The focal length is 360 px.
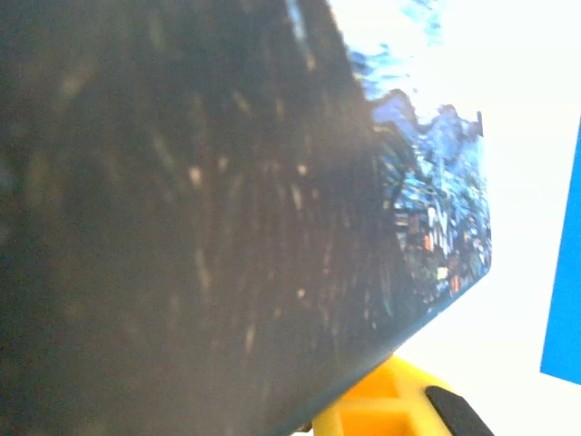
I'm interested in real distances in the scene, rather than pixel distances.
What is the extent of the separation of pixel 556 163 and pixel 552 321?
0.221 metres

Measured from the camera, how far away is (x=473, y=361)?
1.817 ft

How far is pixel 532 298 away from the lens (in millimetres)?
508

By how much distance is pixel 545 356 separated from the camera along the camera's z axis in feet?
1.649

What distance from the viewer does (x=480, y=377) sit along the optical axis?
551 mm

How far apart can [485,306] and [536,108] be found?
0.973 ft

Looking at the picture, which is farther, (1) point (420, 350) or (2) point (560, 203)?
(2) point (560, 203)

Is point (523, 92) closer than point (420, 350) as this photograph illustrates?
No

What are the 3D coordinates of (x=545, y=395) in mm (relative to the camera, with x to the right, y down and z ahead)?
(363, 254, 505)

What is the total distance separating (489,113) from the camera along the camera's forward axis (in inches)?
20.65

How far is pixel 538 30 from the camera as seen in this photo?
1.603 feet

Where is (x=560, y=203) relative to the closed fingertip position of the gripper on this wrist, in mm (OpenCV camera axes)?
(369, -53, 393)

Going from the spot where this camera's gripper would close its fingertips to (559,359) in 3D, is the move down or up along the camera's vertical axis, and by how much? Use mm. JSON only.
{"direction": "down", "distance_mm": 163}

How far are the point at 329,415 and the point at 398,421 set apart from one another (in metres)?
0.011

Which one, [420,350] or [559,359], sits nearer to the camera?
[420,350]

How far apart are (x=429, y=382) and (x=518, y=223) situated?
542mm

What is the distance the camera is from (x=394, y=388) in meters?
0.063

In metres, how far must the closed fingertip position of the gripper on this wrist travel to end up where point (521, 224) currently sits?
0.534

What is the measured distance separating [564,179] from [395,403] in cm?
56.0

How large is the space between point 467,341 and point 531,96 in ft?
1.235

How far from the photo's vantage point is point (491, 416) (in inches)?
21.45

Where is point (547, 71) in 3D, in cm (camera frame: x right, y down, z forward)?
(35.5, -20.2, 48.9)

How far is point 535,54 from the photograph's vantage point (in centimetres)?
49.5

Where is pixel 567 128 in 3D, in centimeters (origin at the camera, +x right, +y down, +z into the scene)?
(37.6, -12.1, 48.0)
